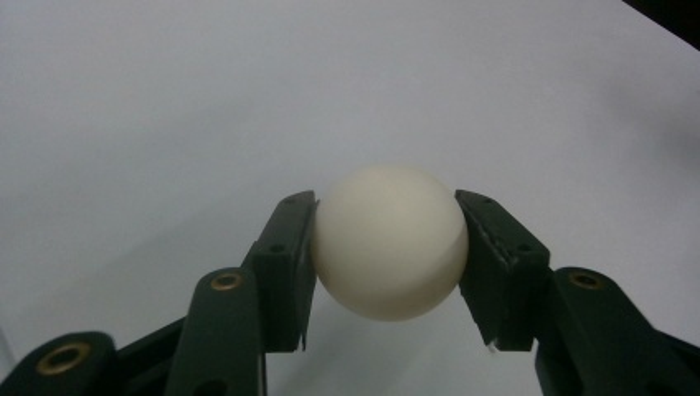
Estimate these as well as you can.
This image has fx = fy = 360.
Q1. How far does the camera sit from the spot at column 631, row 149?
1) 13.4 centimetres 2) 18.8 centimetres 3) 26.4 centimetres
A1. 3)

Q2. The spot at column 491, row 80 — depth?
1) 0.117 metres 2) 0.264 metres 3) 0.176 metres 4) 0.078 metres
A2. 2)

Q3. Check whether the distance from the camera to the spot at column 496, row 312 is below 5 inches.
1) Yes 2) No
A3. 1)

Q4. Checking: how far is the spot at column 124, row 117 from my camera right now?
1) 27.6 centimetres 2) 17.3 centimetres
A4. 2)

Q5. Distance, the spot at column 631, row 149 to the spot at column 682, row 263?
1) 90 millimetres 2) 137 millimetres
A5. 1)

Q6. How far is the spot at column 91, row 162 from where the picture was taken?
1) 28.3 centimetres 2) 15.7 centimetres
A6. 2)

